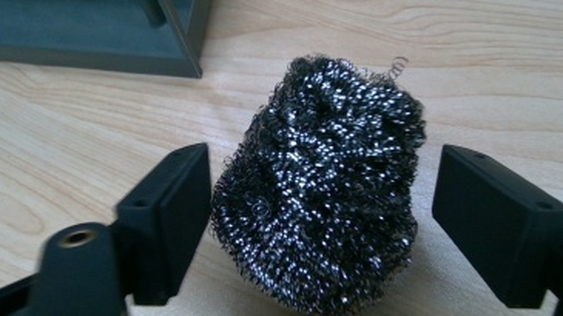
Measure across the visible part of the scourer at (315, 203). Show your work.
Real span: about 6.4 cm
Edges: (306, 311), (328, 58)
Apparent span = sqrt((328 - 306)^2 + (311 - 58)^2) = 254 px
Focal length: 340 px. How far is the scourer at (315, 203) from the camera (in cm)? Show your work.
Distance from the camera = focal length * real span / apparent span = 340 * 6.4 / 254 = 8.6 cm
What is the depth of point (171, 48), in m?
0.15
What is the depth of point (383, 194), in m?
0.08
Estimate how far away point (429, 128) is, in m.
0.13
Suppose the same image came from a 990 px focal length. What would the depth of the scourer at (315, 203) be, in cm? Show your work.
Distance from the camera = focal length * real span / apparent span = 990 * 6.4 / 254 = 24.9 cm
